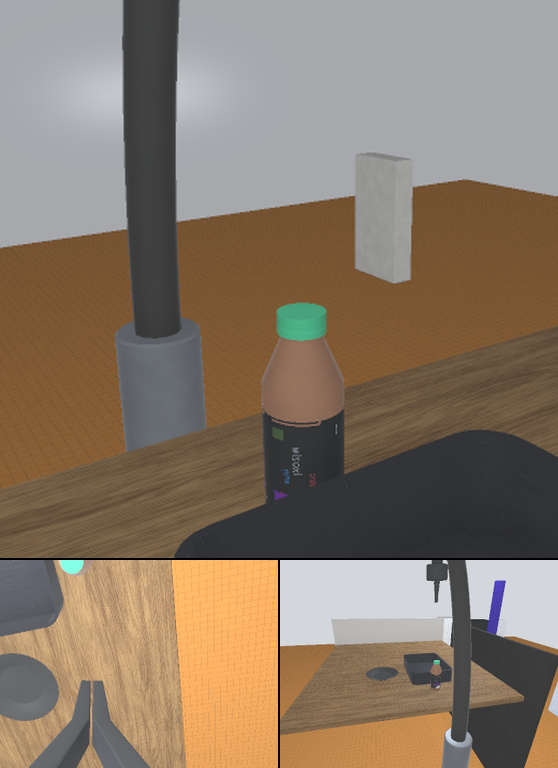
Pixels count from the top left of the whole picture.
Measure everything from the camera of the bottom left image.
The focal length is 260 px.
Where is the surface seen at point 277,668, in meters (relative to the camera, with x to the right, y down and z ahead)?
(0.797, 0.025, 1.708)

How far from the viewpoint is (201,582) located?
1.396m

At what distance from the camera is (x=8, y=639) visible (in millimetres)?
519

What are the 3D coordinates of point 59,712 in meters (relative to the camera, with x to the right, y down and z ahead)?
(-0.199, 0.122, 0.625)

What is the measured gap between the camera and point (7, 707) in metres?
0.587

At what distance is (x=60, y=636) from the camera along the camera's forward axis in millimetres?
531

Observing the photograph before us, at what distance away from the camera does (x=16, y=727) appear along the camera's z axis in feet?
2.078

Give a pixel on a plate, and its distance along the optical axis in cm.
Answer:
(18, 687), 57.2 cm

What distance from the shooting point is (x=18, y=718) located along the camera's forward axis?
596 millimetres

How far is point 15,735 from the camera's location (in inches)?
25.38

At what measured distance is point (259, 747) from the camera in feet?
6.606
